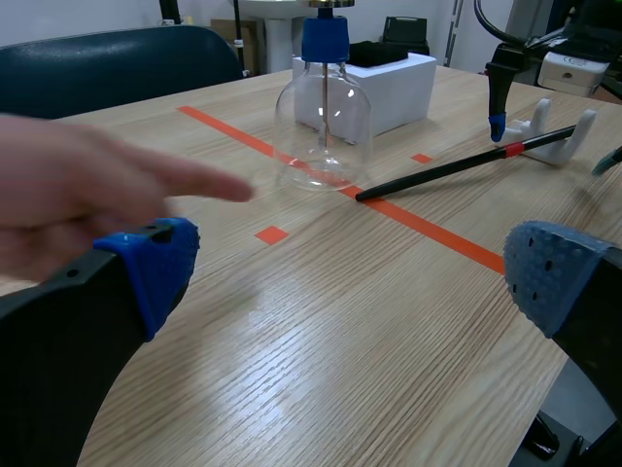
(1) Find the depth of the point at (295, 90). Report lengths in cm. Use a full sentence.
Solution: Measured from the camera, the point at (295, 90) is 32 centimeters away.
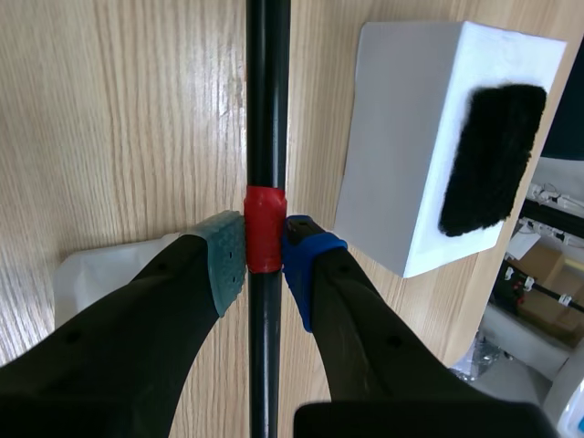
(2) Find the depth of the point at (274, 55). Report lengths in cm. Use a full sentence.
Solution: Measured from the camera, the point at (274, 55) is 10 centimeters away.
